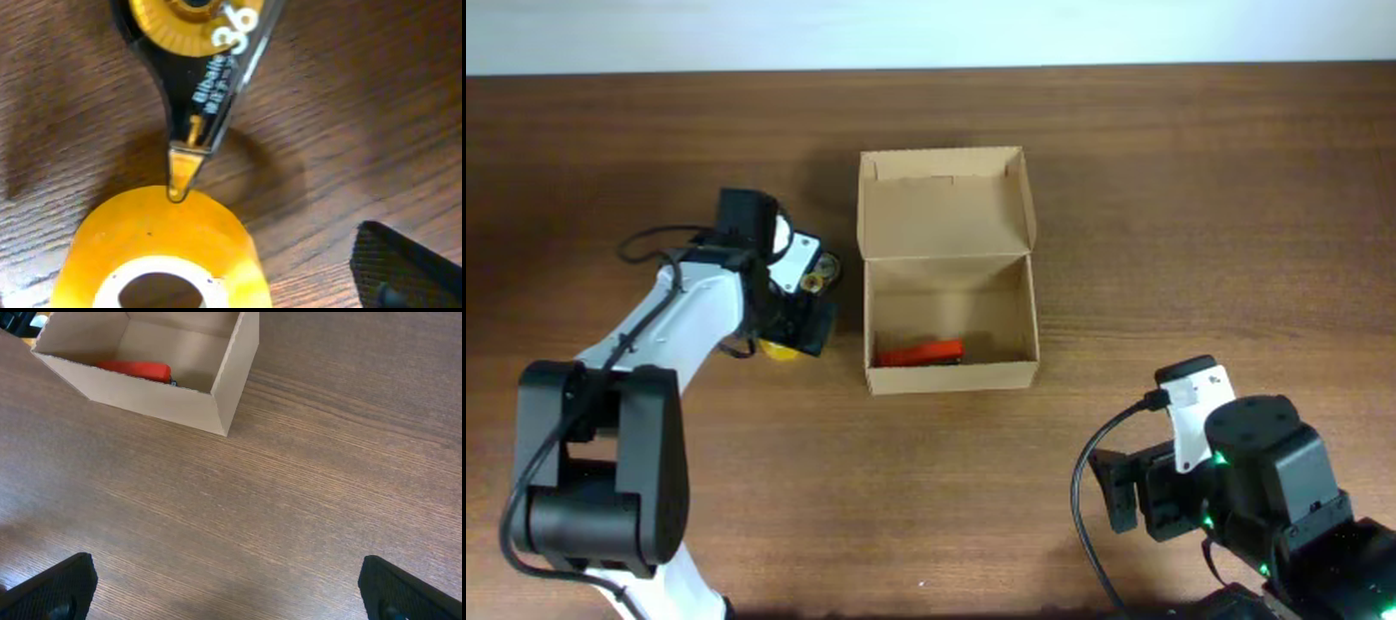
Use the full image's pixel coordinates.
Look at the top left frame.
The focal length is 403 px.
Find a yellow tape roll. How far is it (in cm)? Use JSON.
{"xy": [160, 249], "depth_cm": 9.1}
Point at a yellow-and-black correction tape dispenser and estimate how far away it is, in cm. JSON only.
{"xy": [203, 1], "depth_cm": 8.6}
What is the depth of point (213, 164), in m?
0.11
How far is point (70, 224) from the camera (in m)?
0.11
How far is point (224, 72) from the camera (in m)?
0.09
